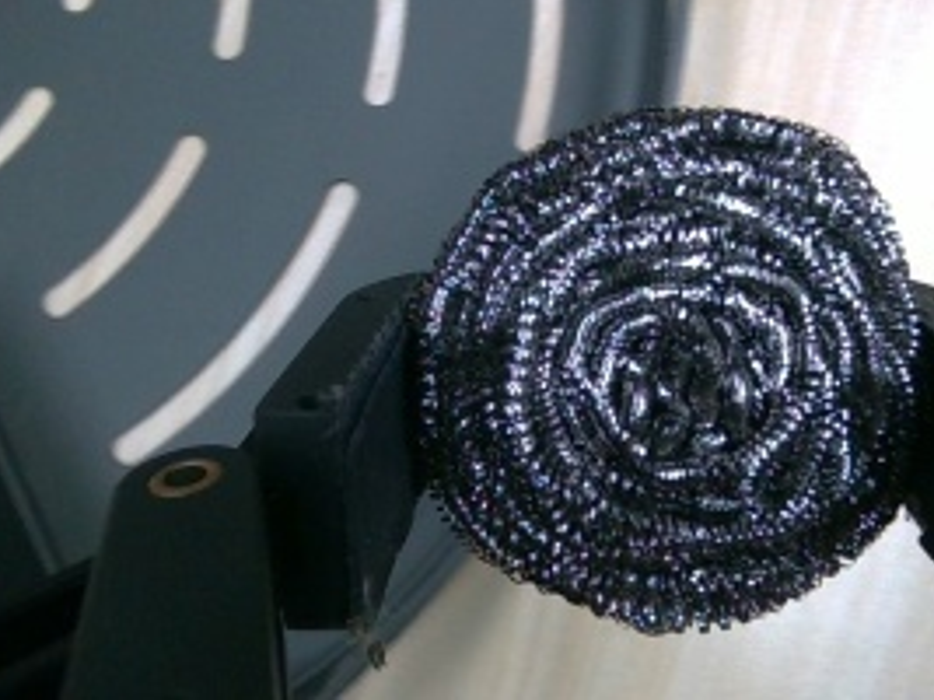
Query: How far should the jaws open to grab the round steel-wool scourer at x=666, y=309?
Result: Roughly 52 millimeters.
